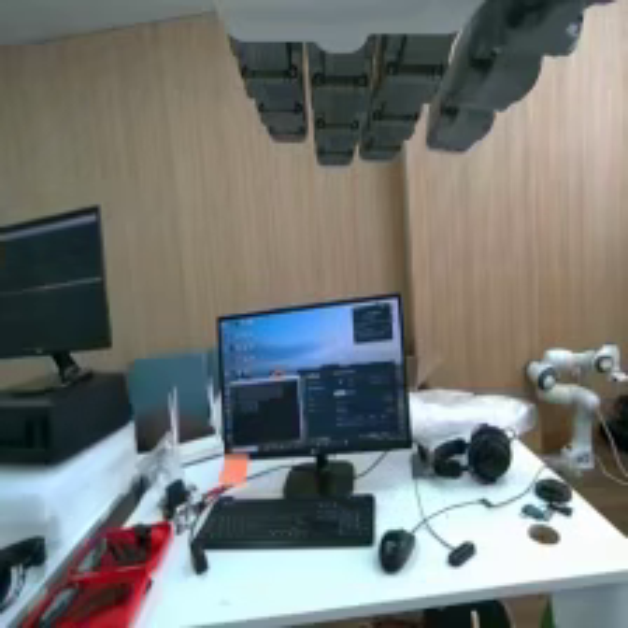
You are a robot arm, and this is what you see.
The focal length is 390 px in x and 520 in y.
| deeper of pixel (x=222, y=312) and the flat black keyboard seen at (x=287, y=522) | pixel (x=222, y=312) |
| deeper of pixel (x=354, y=278) and pixel (x=472, y=478) | pixel (x=354, y=278) |
| deeper of the thin-framed rectangular black monitor seen at (x=315, y=399) and pixel (x=391, y=242) | pixel (x=391, y=242) |
| deeper of pixel (x=138, y=40) and pixel (x=99, y=323) | pixel (x=138, y=40) |
| point-to-point distance the thin-framed rectangular black monitor seen at (x=315, y=399)–pixel (x=391, y=242) (meters) | 1.64 |
| sensor-to-pixel (x=592, y=337) distance (meters) | 2.56 |
